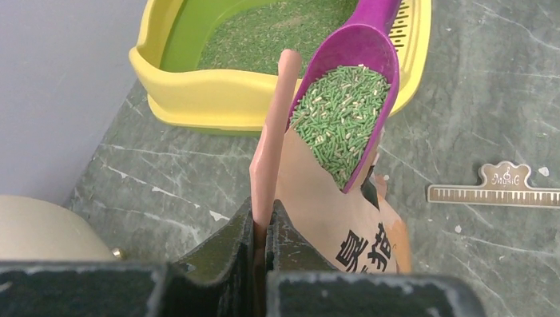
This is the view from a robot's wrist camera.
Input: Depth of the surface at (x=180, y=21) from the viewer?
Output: 21.2 inches
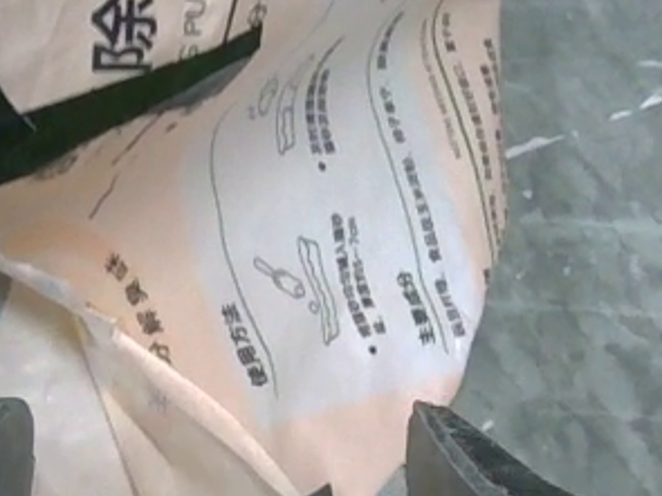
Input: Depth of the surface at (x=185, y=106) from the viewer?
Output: 6.5 inches
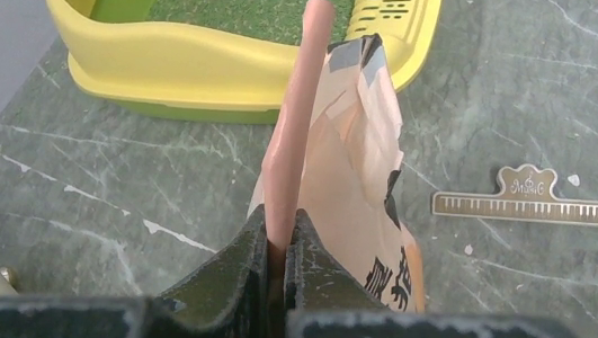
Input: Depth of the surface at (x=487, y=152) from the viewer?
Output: 17.0 inches
